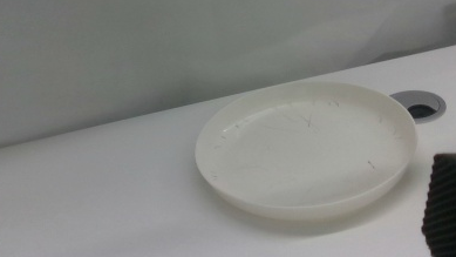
Q1. How much approach distance remains between the fingertips and the white bowl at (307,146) in cm? No need to be exact. Return JSON.
A1. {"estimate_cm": 30}

Q2. How far does the white bowl sit to either side of the jaws in cm? No need to be exact. Return JSON. Positive means right.
A2. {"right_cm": 10}

